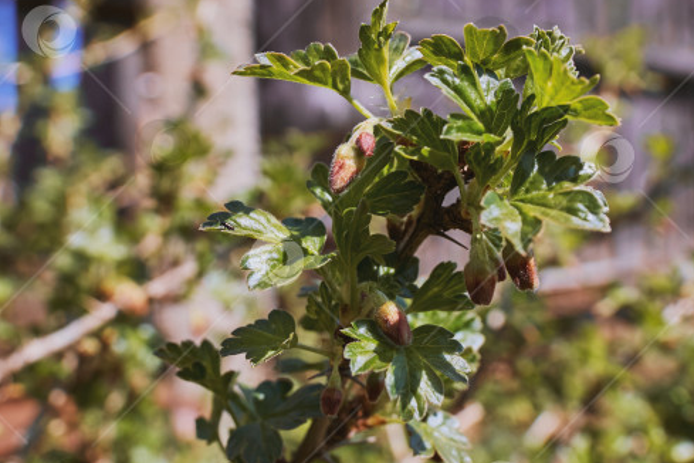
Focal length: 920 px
* **the flower bud at x=481, y=270 end-to-end length (inches):** 0.5
* **greater camera distance (the dry stick at x=19, y=364, the green leaf at x=276, y=244):** dry stick
* **viewer distance to the young leaf at x=409, y=364 (inches):** 7.0
